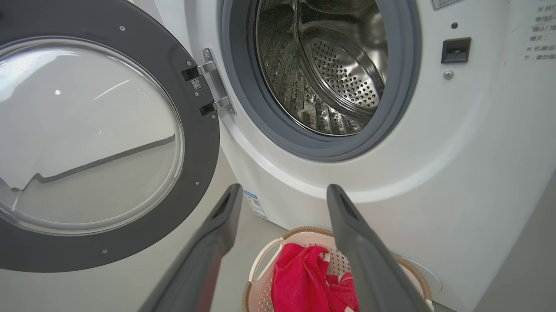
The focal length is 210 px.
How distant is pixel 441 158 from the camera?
9.67 inches

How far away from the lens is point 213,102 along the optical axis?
46.0cm

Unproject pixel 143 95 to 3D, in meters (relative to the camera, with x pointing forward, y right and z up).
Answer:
(0.391, -0.250, 0.111)

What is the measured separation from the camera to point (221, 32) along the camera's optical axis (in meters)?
0.38

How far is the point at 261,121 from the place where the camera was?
445 mm

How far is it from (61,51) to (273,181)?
441 mm

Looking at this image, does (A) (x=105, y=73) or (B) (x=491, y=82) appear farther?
(A) (x=105, y=73)

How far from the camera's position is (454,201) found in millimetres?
255

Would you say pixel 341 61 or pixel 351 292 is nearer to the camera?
pixel 351 292

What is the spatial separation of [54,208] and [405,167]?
23.18 inches

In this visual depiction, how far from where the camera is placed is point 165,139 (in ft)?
1.43

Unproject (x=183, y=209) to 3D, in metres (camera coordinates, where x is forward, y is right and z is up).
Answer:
(0.491, -0.217, -0.128)

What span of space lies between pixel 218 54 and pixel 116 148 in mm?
271

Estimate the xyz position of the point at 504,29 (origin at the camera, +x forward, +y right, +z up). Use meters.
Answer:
(0.156, 0.180, 0.100)

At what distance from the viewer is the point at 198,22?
398mm

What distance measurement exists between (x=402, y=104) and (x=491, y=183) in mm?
126

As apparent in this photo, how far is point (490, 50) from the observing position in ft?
0.57

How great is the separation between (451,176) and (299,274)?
0.30m

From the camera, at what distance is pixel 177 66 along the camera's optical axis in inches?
15.78

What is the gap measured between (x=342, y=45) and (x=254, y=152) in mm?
373

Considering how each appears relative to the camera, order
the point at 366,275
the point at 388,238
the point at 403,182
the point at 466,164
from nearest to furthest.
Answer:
the point at 366,275, the point at 466,164, the point at 403,182, the point at 388,238

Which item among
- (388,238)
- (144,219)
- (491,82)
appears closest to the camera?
(491,82)
